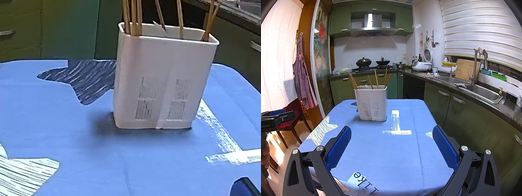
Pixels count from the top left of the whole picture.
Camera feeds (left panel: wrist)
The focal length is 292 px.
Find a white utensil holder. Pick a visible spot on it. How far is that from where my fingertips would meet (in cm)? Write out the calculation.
Where the fingertips would meet: at (109, 176), depth ≈ 13.1 cm
White utensil holder: at (164, 79), depth ≈ 42.0 cm
Forward = object depth - fingertip depth = 42.0 - 13.1 = 28.9 cm
Right of the fingertips ≈ 8.0 cm
Down from the fingertips ≈ -6.5 cm
Straight-line distance = √(forward² + right² + down²) = √(28.9² + 8.0² + (-6.5)²) = 30.7 cm
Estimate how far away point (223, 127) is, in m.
0.497
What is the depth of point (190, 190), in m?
0.364
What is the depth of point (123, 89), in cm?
42.7
